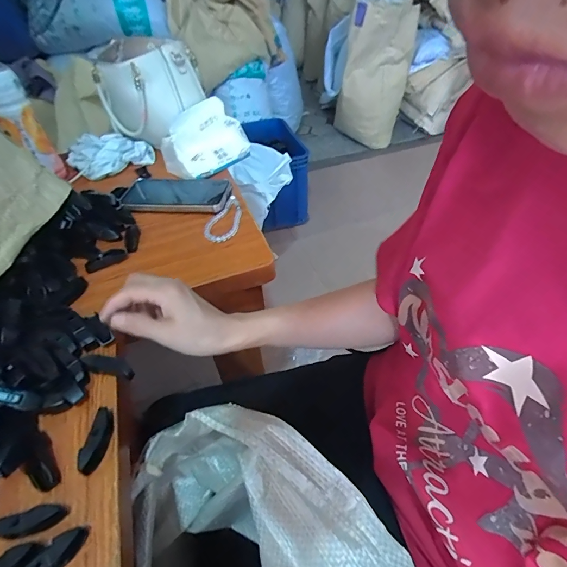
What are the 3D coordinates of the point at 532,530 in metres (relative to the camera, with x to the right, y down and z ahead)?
(0.152, 0.151, 0.218)

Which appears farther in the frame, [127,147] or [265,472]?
[127,147]

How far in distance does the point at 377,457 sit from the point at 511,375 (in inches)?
7.13

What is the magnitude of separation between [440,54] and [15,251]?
2.023m

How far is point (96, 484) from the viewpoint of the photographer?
0.285 m

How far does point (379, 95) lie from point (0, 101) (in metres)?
1.678

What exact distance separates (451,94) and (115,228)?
1.947 metres

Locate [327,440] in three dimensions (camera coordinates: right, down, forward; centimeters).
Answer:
(5.8, 20.8, 47.3)

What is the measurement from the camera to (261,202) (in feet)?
3.046

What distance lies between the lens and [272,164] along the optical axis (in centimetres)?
107.8

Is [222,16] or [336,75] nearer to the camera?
[222,16]

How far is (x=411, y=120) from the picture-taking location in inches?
75.26

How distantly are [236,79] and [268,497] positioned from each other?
5.081 feet

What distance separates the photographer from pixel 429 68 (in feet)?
5.826

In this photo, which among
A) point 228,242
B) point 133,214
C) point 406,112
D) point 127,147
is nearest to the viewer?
point 228,242

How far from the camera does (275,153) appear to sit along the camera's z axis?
1.021 metres

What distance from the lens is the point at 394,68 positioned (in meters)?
1.726

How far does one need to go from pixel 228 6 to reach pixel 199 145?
1208mm

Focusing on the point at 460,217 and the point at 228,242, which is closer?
the point at 460,217

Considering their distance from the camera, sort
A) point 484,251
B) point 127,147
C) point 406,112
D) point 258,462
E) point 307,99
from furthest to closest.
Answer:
point 307,99, point 406,112, point 127,147, point 258,462, point 484,251

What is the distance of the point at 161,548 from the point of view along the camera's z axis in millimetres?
406

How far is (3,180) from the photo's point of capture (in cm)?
39.4

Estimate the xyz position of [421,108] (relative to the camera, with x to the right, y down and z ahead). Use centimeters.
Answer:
(72.3, -91.7, 188.0)
